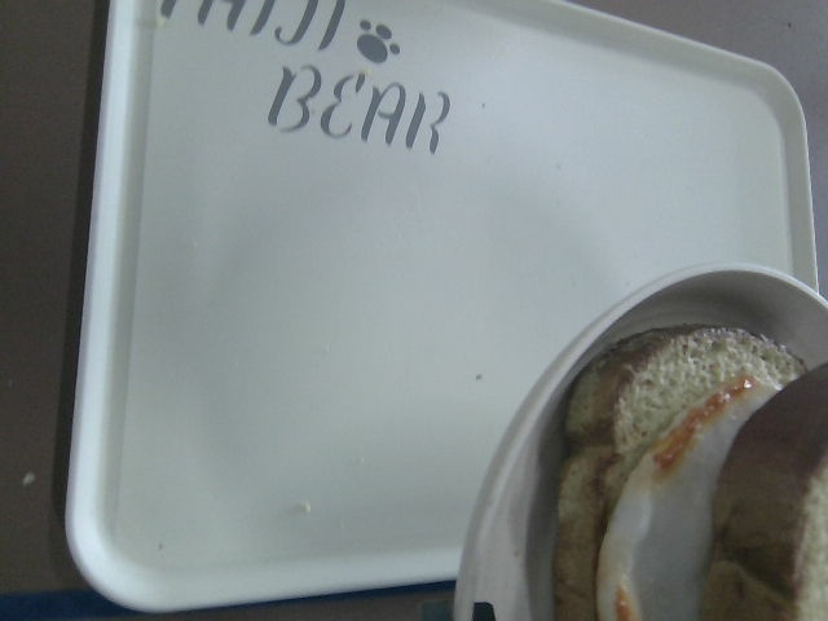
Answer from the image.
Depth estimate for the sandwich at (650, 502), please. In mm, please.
approximately 147 mm
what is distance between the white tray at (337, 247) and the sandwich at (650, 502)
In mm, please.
approximately 162 mm
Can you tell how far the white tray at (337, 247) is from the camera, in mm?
approximately 259 mm
